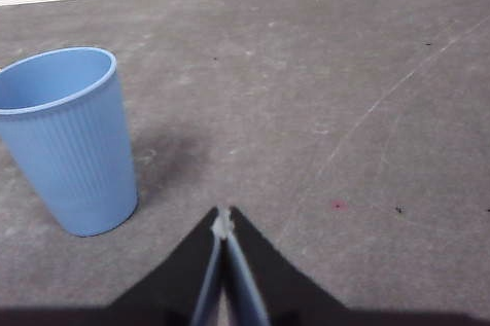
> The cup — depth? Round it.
around 26 centimeters
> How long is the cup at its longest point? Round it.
around 12 centimeters
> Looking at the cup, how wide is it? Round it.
around 7 centimeters
